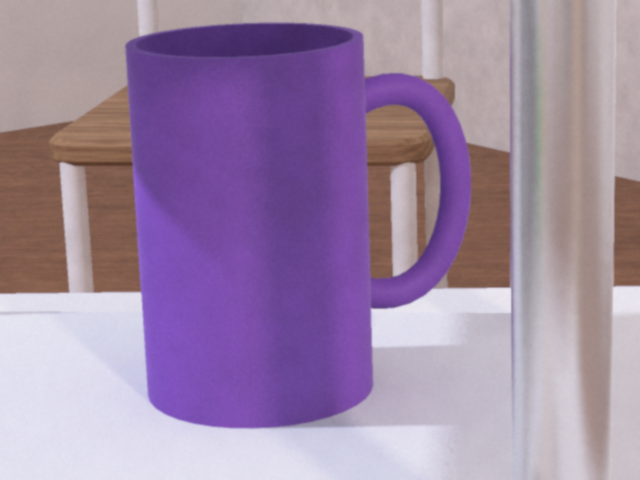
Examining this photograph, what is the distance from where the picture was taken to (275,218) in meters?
0.494

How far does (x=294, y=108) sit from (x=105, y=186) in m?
3.276

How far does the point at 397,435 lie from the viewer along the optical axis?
1.643 feet

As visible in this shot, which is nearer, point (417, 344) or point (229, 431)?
point (229, 431)

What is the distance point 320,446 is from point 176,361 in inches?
2.08

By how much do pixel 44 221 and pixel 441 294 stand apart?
9.260 feet

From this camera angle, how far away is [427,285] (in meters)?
0.548

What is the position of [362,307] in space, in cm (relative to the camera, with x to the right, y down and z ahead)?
(1.3, 2.1, 52.3)

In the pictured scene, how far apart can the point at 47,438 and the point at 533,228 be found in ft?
0.678

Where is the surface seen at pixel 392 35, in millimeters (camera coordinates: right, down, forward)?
(178, -502, 4195)

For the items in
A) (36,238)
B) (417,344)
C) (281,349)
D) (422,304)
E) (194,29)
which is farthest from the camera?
(36,238)

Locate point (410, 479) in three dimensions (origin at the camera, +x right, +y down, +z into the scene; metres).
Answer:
(0.025, 0.066, 0.469)

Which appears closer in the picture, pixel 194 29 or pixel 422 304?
pixel 194 29

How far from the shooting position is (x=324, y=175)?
49.8 cm

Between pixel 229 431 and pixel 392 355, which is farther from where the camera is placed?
pixel 392 355

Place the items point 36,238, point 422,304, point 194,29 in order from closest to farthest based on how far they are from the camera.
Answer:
point 194,29 → point 422,304 → point 36,238

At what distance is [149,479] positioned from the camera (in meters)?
0.475

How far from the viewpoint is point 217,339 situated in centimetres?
50.4

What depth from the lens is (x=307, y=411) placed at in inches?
20.16

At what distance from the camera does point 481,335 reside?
587mm

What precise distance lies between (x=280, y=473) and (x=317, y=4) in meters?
4.006

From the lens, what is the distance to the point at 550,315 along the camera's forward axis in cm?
35.9

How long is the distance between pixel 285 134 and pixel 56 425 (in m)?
0.115
